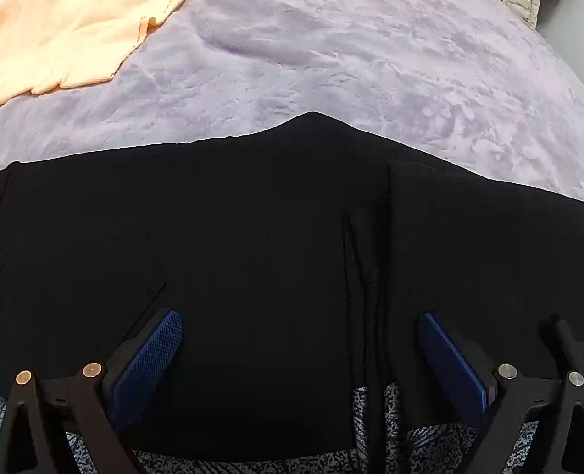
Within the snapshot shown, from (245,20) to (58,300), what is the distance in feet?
0.95

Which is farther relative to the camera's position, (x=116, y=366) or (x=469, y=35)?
(x=469, y=35)

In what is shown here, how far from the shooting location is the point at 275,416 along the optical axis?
100 millimetres

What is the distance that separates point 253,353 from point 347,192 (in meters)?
0.09

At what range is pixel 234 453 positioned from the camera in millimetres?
94

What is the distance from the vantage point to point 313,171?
0.14 metres

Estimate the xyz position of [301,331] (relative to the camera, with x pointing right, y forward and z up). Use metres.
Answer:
(0.004, 0.111, -0.039)

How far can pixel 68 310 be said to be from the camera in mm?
109

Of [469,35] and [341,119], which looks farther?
[469,35]

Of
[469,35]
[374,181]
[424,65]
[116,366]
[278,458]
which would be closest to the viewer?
[116,366]

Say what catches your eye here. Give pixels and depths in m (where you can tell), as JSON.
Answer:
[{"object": "lavender bedspread", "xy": [364, 53], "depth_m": 0.216}, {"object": "peach garment", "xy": [66, 21]}]

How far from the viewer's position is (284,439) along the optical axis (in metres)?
0.10

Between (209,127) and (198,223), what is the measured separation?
7.7 cm

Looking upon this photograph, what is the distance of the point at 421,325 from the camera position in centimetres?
10.2

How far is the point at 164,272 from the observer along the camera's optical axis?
0.12 m

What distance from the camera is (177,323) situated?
104 mm

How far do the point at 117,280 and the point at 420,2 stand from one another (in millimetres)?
521

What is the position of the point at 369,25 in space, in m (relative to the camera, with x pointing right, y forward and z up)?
(0.085, 0.243, 0.234)
